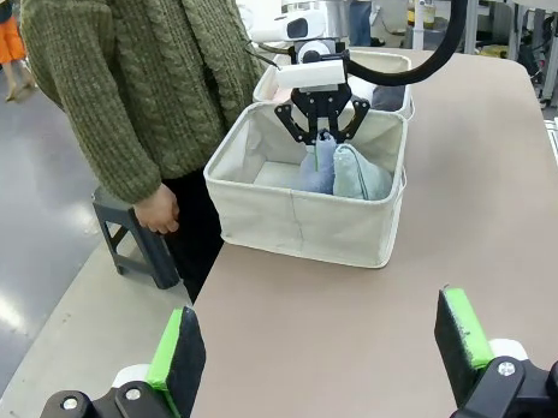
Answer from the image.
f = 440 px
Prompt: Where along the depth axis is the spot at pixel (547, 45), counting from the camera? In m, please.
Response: 2.339 metres

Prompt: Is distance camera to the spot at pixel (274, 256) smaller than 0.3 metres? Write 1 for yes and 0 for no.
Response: 0

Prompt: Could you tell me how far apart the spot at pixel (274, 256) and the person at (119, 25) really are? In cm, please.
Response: 44.0 centimetres

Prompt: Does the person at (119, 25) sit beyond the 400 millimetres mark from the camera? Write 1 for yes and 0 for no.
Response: 1

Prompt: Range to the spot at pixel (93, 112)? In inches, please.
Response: 23.7 inches

